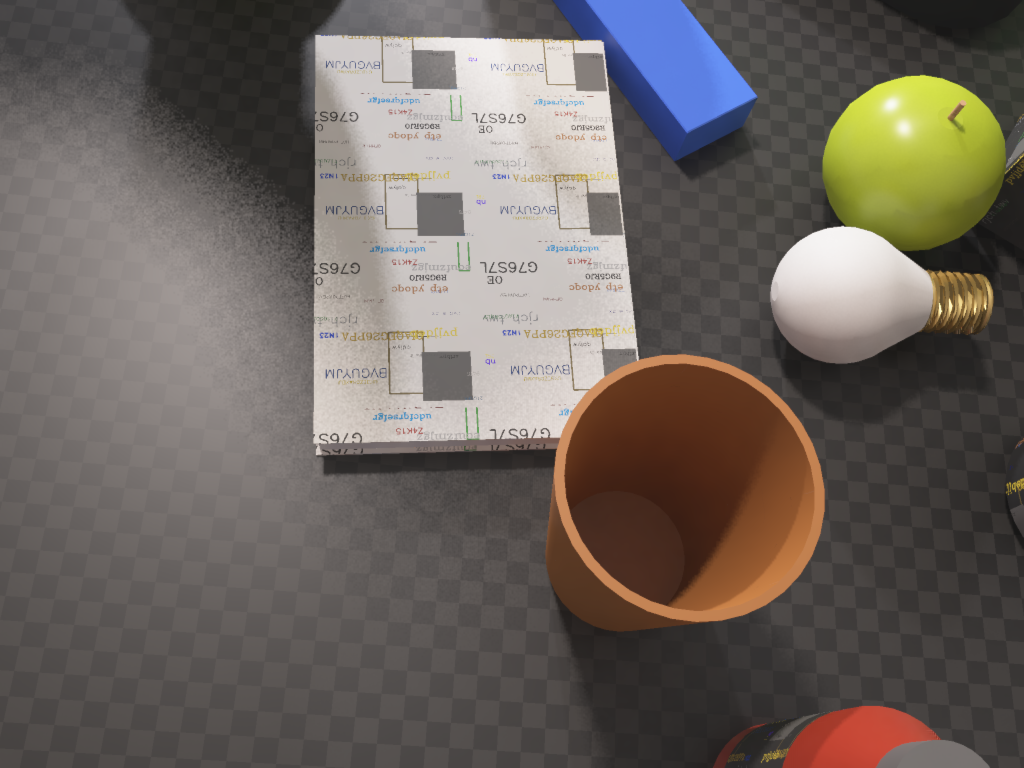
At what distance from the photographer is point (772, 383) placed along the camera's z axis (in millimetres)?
447

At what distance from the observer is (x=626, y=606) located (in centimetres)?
31.0

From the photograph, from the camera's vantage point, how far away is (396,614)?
0.397m

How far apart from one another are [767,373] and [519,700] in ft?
0.559

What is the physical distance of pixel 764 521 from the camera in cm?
34.6

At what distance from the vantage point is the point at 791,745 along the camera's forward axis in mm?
321

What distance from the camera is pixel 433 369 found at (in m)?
0.417

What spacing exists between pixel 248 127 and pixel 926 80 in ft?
0.941

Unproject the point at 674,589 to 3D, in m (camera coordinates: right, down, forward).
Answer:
(0.062, 0.079, 0.407)

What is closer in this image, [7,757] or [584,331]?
[7,757]

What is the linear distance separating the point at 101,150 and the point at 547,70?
0.196 metres

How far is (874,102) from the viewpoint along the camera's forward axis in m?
0.435

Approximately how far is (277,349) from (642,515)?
0.160 metres

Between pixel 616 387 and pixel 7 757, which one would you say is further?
pixel 7 757

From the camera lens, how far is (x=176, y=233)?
0.443 m

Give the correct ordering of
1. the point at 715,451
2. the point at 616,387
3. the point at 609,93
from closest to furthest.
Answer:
the point at 616,387
the point at 715,451
the point at 609,93

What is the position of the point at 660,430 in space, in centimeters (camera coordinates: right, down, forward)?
(5.2, 1.6, 36.8)
